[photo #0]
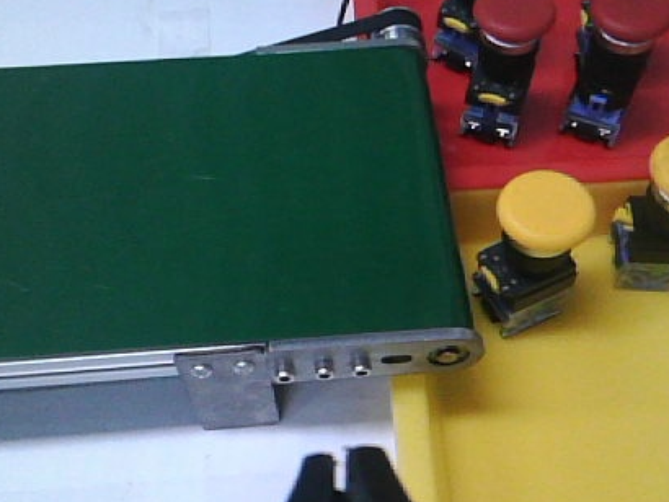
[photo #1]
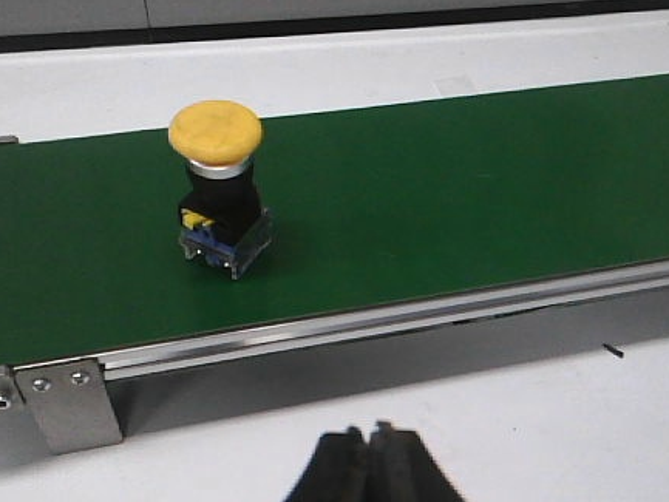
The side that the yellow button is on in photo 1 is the left.
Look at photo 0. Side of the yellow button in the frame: right.
